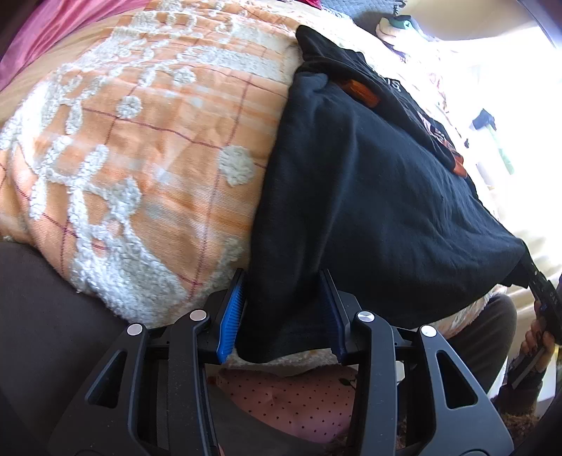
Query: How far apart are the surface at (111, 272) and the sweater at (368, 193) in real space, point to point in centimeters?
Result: 16.4 centimetres
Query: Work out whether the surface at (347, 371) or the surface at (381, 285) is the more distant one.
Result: The surface at (347, 371)
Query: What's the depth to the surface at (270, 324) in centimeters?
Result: 10.0 centimetres
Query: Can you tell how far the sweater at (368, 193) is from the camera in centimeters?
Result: 14.1 centimetres
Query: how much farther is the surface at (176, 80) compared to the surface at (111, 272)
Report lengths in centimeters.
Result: 3.7 centimetres
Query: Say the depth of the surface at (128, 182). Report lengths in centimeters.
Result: 9.0 centimetres
